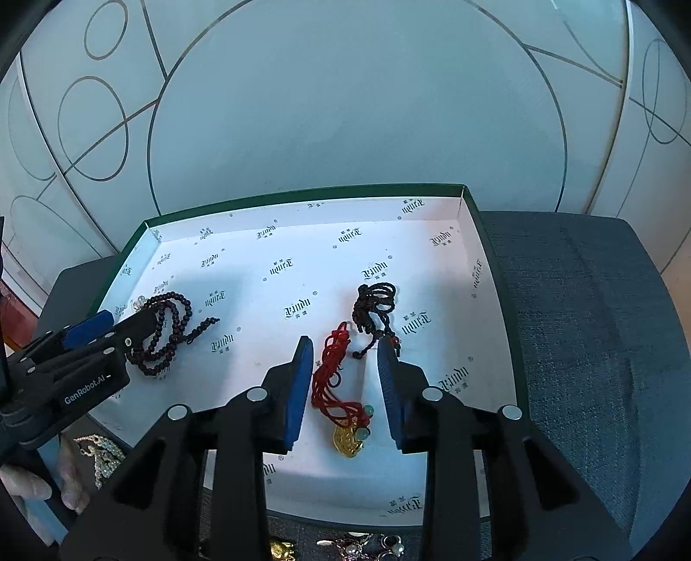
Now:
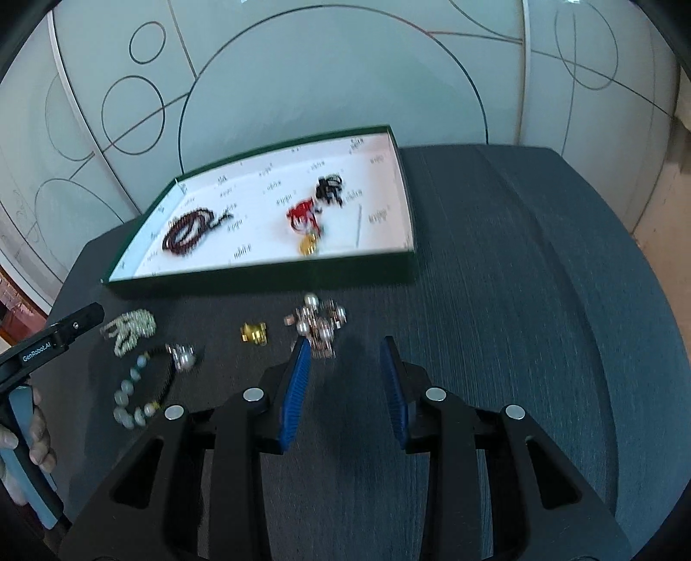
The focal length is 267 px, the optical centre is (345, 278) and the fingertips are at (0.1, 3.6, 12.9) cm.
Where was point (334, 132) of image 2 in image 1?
[379, 187]
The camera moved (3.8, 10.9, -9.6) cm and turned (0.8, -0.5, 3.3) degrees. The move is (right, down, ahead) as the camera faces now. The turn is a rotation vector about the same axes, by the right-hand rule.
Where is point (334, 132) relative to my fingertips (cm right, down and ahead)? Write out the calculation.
In image 1: (379, 187)
Lens distortion: too large to triangulate
Estimated depth ≈ 29.0 cm
Right of the camera ≈ -1.4 cm
Down from the camera ≈ -17.9 cm
From the fingertips = (right, down, depth) - fingertips = (-1.4, -17.9, 29.0) - (0.1, 3.6, 12.9) = (-1.5, -21.5, 16.1) cm
Between the fingers? no
